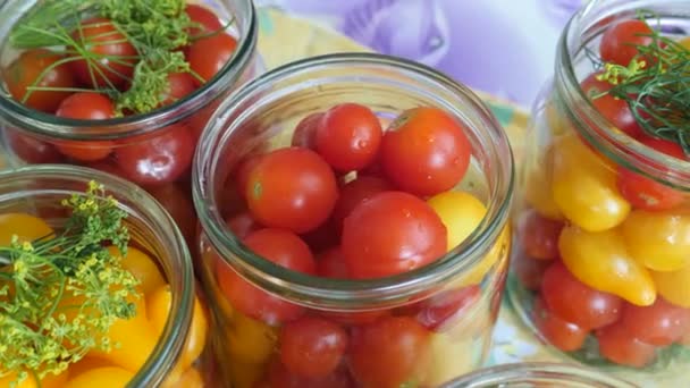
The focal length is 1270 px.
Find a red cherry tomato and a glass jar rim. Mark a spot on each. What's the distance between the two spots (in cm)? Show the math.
Red cherry tomato: pixel (392, 236), depth ≈ 34.4 cm
Glass jar rim: pixel (344, 287), depth ≈ 33.6 cm
Difference across the image ≈ 1.9 cm
Depth difference = 34.4 − 33.6 = 0.8 cm
Straight-line distance = √(difference across the image² + depth difference²) = √(1.9² + 0.8²) = 2.1 cm
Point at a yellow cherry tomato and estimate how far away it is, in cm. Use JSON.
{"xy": [586, 186], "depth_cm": 39.7}
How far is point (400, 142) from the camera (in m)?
0.374
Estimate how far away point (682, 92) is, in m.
0.391
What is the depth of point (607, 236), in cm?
40.2
